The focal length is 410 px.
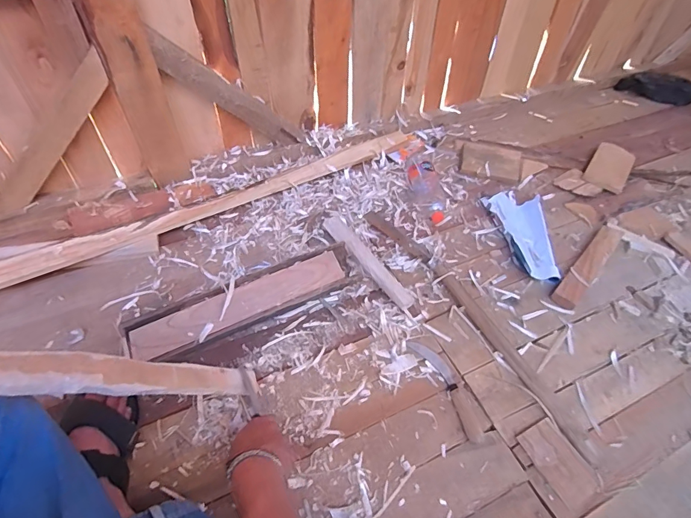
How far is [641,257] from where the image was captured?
953 millimetres

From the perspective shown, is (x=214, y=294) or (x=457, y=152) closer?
(x=214, y=294)

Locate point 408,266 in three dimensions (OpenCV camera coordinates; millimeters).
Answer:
(134, 16, 887)

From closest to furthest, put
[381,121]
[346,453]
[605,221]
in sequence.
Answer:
[346,453]
[605,221]
[381,121]

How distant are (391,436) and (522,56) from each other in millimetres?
1172

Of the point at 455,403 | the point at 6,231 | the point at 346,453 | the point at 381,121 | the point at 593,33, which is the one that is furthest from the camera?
the point at 593,33

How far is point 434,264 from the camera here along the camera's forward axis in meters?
0.885

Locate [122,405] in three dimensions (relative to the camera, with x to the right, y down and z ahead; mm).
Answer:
(-332, 218, 612)

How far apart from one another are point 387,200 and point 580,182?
51.8 centimetres

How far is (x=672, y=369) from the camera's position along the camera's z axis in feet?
2.576

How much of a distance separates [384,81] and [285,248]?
0.537 meters

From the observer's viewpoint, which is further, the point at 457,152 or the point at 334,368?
the point at 457,152

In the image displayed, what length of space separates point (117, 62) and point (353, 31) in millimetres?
510

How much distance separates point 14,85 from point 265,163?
0.496 m

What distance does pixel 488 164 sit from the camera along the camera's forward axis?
109.3 centimetres

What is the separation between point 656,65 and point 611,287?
1207 mm

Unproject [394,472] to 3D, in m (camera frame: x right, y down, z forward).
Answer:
(0.074, 0.328, 0.638)

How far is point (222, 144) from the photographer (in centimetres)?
99.8

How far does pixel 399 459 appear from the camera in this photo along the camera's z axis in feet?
2.130

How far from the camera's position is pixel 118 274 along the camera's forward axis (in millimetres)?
811

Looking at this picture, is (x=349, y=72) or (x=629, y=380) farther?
(x=349, y=72)

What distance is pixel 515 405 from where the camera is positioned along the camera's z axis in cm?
71.8

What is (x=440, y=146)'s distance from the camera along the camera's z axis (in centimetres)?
116.4
